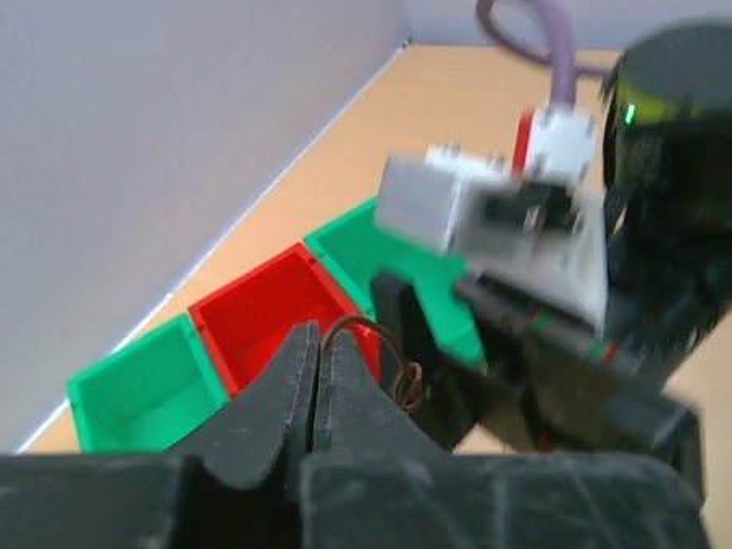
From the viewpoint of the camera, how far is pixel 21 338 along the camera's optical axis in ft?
1.931

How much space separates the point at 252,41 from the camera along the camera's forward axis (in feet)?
2.389

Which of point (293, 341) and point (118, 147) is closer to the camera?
point (293, 341)

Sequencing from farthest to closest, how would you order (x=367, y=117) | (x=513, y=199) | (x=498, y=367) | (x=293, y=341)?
(x=367, y=117) → (x=498, y=367) → (x=513, y=199) → (x=293, y=341)

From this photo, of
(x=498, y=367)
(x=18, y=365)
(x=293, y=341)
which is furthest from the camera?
(x=18, y=365)

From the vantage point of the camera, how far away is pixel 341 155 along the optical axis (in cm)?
81.1

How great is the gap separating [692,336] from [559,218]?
0.087m

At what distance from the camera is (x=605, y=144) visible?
22.8 cm

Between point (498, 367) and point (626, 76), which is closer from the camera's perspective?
point (626, 76)

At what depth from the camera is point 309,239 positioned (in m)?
0.580

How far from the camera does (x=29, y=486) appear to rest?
32 millimetres

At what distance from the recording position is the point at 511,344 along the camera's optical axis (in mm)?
225

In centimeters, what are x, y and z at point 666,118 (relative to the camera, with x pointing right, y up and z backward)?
(9.3, 4.8, -19.7)

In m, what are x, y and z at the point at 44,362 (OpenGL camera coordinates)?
(-0.318, -0.087, -0.614)

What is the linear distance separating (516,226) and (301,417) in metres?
0.115

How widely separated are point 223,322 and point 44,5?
0.314 metres

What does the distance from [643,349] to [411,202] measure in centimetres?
10.2

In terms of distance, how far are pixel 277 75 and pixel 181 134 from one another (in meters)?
0.160

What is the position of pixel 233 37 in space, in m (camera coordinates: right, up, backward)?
(-0.150, 0.267, -0.704)

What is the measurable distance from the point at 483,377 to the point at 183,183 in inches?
20.95

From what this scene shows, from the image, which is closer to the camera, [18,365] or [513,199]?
[513,199]

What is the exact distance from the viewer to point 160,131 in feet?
2.154

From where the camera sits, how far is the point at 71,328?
0.630 meters
